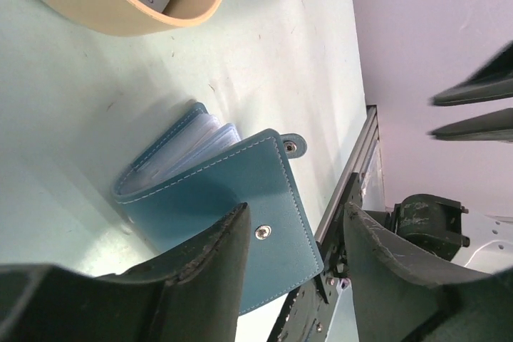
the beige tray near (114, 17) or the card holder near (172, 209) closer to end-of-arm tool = card holder
